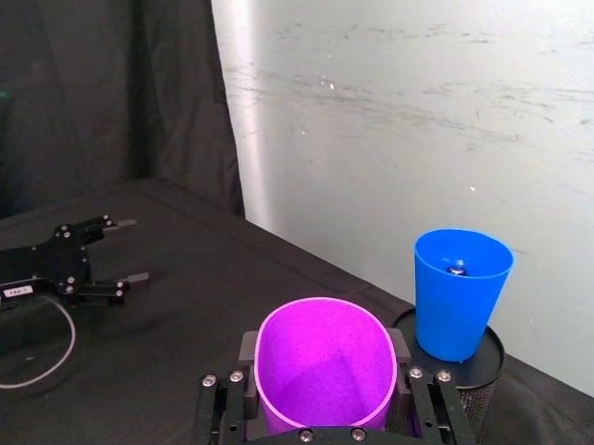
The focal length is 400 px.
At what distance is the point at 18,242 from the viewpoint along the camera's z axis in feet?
2.145

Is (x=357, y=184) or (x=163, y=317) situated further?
(x=357, y=184)

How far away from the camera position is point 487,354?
293 mm

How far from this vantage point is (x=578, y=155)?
0.556 m

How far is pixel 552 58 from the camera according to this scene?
537mm

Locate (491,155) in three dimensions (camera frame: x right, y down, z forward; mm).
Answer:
(316, -109, 640)

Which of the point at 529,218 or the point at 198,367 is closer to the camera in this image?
the point at 198,367

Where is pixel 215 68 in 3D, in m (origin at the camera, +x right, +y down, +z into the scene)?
(-0.187, -0.353, 0.898)

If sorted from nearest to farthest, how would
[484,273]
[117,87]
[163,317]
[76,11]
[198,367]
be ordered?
[484,273], [198,367], [163,317], [76,11], [117,87]

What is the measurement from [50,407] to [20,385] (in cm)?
4.6

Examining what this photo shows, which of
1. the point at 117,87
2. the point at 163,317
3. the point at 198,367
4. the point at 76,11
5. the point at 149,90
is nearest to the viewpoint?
the point at 198,367

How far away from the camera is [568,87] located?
0.536 m

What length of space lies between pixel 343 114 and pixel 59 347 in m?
0.640

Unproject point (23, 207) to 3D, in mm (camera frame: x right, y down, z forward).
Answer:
(-540, -30, 769)

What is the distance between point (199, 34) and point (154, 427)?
78.1cm

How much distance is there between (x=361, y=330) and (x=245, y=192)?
104.5 cm

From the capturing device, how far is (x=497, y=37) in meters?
0.573

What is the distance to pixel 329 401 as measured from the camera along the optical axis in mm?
174

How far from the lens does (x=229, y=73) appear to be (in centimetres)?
102.9

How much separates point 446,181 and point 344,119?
0.814 ft

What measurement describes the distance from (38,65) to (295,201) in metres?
0.616

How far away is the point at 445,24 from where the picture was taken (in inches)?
24.21

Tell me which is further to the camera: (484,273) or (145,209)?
(145,209)
